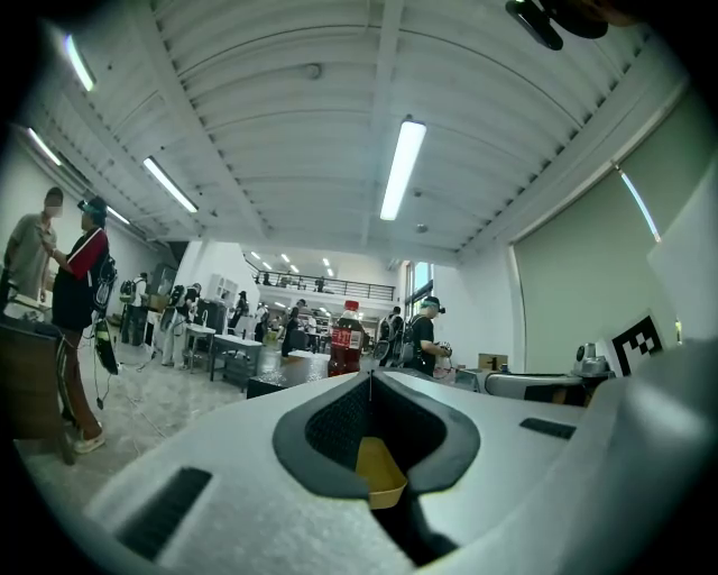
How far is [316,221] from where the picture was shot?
8.748 feet

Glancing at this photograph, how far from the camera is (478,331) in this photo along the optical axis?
2291 mm

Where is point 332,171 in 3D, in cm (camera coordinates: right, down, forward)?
(-33.8, -132.4, 170.1)

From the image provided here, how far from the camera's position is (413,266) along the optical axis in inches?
189.17

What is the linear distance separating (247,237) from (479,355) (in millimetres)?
4530

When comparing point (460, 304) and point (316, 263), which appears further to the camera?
point (316, 263)

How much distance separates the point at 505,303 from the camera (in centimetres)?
187.1

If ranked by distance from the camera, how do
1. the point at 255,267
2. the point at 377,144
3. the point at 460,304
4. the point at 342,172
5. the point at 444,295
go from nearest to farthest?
1. the point at 377,144
2. the point at 342,172
3. the point at 460,304
4. the point at 444,295
5. the point at 255,267

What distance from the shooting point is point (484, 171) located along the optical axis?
4.559 feet

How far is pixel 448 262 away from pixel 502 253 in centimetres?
105.5

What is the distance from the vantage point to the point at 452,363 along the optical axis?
8.902ft

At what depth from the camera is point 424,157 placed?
4.664 feet

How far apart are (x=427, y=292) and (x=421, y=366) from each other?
298.6 centimetres

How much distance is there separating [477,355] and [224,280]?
5818 mm

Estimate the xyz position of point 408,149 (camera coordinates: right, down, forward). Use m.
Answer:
(0.368, -1.085, 1.098)

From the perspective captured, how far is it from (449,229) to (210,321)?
4680 millimetres

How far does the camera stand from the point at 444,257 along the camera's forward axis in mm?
2997

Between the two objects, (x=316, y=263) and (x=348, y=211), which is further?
(x=316, y=263)

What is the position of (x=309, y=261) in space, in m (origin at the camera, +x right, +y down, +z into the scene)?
(-1.516, -0.743, 4.680)

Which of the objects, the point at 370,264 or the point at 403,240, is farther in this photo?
the point at 370,264

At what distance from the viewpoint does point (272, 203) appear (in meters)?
2.24

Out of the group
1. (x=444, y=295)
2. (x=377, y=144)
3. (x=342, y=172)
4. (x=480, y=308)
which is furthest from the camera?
(x=444, y=295)

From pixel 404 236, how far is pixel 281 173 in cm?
211.2
